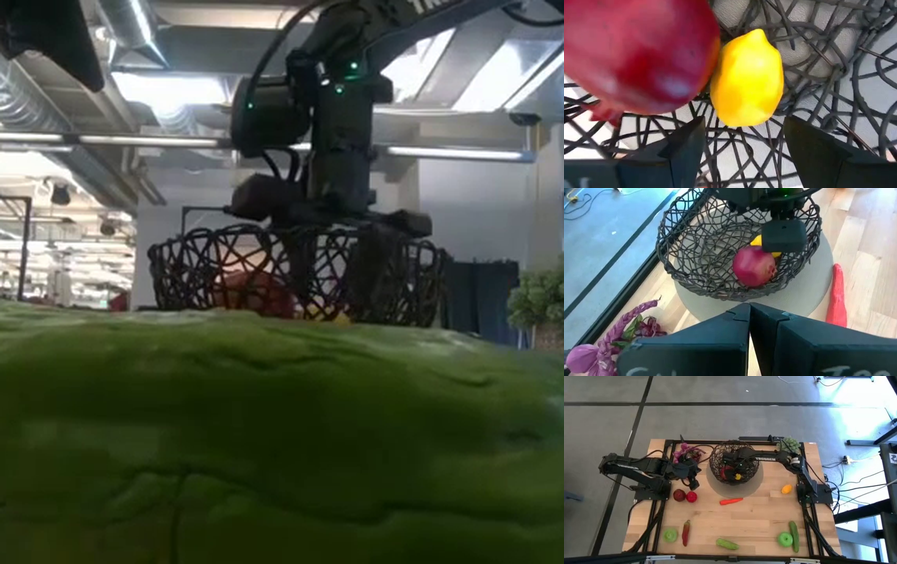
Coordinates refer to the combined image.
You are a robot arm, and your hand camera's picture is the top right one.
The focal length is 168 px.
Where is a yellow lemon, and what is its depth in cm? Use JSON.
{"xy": [745, 78], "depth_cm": 10.3}
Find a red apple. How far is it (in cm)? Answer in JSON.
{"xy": [642, 52], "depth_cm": 7.1}
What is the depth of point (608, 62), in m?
0.068
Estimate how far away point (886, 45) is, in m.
0.136
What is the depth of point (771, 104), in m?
0.112
